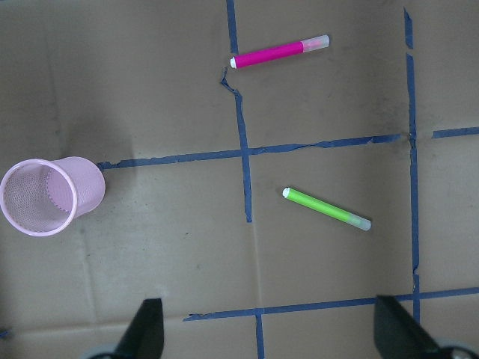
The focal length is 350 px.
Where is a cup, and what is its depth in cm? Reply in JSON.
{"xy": [49, 196], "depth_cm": 48.0}
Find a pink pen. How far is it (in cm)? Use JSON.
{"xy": [279, 51], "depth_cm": 46.2}
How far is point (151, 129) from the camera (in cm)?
48.4
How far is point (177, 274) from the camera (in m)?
0.511
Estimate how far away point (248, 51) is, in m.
0.474
